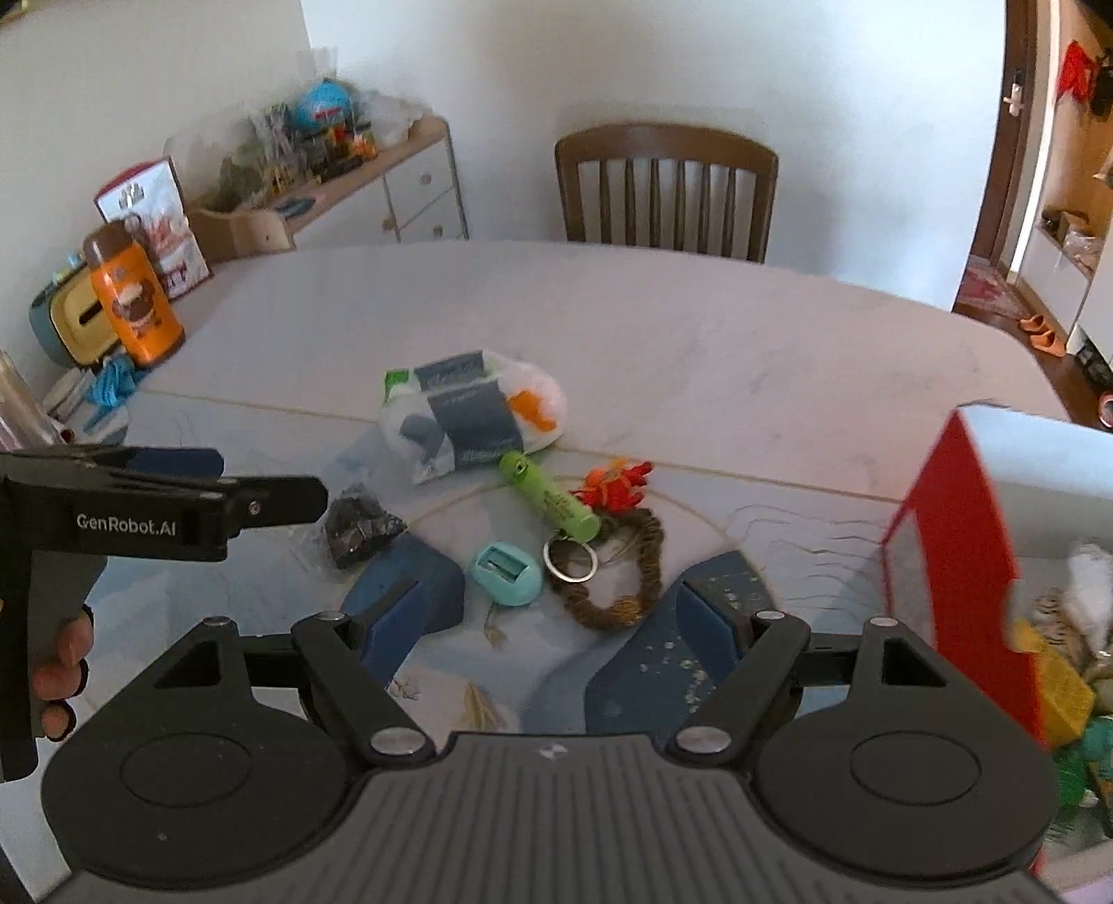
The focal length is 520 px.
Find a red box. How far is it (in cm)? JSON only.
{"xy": [967, 556], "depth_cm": 16.3}
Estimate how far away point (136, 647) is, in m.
0.256
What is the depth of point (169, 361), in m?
0.510
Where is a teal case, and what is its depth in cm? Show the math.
Position in the image: (507, 573)
Edge pixels: (484, 547), (531, 602)
Apparent size = sqrt((531 - 484)^2 + (602 - 547)^2) = 72 px
Real size: about 3.8 cm
Depth = focal length * real size / apparent size = 520 * 3.8 / 72 = 27.4 cm
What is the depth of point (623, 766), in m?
0.052
